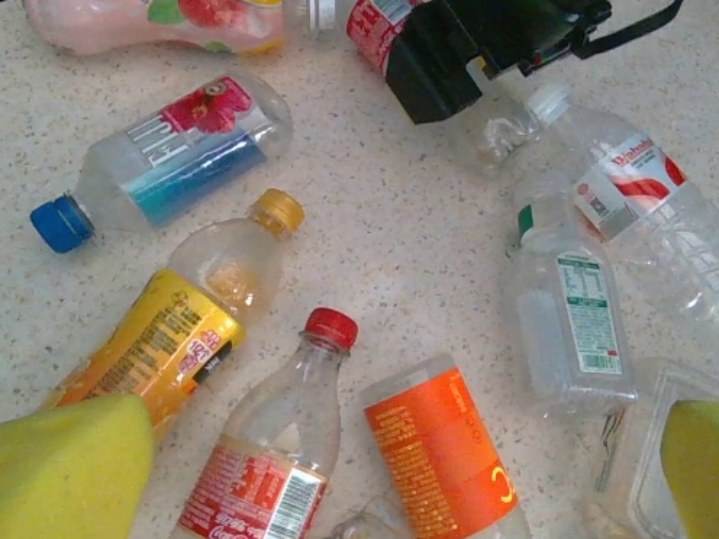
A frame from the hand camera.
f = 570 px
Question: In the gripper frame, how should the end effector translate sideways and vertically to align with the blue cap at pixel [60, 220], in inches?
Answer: The sideways and vertical offset from the gripper's axis to the blue cap at pixel [60, 220] is 7.8 inches to the left and 2.9 inches down.

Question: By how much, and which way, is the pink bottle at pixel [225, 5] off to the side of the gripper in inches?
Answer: Approximately 4.9 inches to the left.

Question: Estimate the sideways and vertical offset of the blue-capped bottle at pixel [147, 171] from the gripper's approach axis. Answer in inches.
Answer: Move 6.0 inches to the left and 2.0 inches down.

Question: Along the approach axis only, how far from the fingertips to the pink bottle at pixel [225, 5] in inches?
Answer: 13.4 inches from the fingertips.

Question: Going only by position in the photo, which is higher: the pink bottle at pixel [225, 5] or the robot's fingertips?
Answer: In the photo, the pink bottle at pixel [225, 5] appears higher than the robot's fingertips.

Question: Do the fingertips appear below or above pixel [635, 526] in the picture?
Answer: In the picture, the fingertips are above pixel [635, 526].

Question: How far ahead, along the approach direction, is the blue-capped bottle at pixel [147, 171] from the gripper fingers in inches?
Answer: About 9.3 inches along the axis.

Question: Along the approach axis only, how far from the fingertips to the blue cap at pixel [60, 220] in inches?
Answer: It's 8.4 inches.

